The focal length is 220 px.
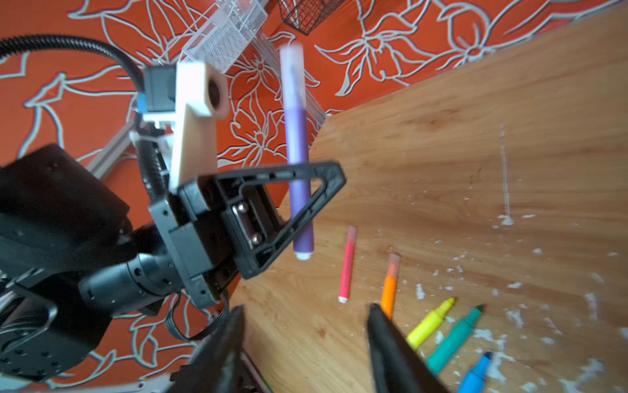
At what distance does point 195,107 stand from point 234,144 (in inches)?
22.25

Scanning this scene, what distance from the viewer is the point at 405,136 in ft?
1.649

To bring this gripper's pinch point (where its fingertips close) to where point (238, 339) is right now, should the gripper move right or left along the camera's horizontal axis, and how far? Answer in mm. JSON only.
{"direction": "left", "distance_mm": 28}

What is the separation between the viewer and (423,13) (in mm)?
487

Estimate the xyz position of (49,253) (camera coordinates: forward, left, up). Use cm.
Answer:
(13.5, 15.8, -3.6)

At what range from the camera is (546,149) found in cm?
29.9

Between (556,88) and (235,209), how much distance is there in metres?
0.493

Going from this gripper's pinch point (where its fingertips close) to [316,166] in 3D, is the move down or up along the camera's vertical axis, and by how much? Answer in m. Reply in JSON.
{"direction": "up", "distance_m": 0.066}

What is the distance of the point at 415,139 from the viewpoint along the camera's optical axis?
475 millimetres

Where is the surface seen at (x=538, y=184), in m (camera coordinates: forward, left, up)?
(0.283, -0.298, 0.009)

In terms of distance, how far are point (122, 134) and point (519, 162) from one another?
749 mm

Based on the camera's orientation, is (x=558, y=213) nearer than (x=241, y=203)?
No

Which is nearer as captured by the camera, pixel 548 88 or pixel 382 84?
pixel 548 88

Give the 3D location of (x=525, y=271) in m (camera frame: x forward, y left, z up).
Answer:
(0.247, -0.246, -0.083)

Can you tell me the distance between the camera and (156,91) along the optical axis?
0.146 metres

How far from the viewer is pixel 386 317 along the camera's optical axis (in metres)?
0.086

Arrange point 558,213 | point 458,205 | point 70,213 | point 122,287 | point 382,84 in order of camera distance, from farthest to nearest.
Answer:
point 382,84
point 458,205
point 558,213
point 122,287
point 70,213

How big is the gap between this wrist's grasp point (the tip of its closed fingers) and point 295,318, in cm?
37.7

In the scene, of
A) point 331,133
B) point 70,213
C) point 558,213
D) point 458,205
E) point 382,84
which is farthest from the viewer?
point 331,133

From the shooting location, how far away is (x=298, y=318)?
0.421 m

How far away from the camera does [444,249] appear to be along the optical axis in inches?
12.42

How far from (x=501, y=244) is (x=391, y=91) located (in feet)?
1.719

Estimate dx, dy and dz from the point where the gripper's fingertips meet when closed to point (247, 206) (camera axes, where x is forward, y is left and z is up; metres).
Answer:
(0.048, 0.040, 0.042)

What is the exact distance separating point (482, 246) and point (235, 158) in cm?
62.3

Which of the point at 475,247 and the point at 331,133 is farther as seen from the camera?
the point at 331,133

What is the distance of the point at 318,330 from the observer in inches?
14.97

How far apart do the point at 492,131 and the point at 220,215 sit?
44.1cm
